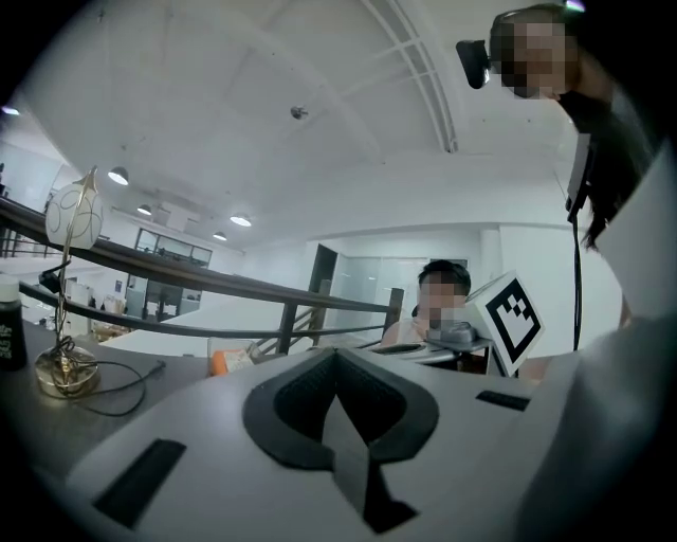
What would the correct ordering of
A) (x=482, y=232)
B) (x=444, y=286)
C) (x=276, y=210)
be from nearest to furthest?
(x=444, y=286) < (x=482, y=232) < (x=276, y=210)

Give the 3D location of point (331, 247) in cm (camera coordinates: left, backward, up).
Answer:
(11.4, -409.1, 62.3)

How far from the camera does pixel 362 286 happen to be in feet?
13.20

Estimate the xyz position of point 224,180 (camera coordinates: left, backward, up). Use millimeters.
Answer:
(2530, -2919, 2069)

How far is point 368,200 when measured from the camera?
7.635 ft

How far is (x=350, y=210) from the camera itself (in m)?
2.49

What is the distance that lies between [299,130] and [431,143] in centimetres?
198.1

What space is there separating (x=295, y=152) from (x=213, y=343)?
3134 mm

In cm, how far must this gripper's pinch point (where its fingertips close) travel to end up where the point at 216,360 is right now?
37.9

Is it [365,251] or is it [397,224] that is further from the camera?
[365,251]

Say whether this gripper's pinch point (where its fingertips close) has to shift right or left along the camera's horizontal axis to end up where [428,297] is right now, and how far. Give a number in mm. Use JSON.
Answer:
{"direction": "right", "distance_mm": 309}

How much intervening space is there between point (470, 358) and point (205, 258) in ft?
22.08

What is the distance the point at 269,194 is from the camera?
3.52 m

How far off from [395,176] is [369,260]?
2248mm

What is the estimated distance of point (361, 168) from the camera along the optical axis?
2557 mm

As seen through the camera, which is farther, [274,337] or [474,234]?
[474,234]

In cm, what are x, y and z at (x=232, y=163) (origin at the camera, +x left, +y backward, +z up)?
(208.3, -251.7, 216.7)

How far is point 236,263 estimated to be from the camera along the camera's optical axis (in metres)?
5.45

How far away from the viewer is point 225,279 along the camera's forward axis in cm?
47.4

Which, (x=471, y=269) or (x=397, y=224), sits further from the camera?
(x=471, y=269)

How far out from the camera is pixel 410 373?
68 mm

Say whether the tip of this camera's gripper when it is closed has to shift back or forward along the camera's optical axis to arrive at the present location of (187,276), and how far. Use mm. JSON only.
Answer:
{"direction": "forward", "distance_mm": 273}

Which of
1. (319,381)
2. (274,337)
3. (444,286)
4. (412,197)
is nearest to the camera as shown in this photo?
(319,381)

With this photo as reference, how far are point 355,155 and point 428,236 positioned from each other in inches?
89.78

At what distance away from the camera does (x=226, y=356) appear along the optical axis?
1.048ft

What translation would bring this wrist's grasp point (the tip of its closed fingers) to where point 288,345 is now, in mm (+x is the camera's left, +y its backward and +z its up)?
(234, -591, -299)

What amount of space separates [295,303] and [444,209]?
1.96 meters
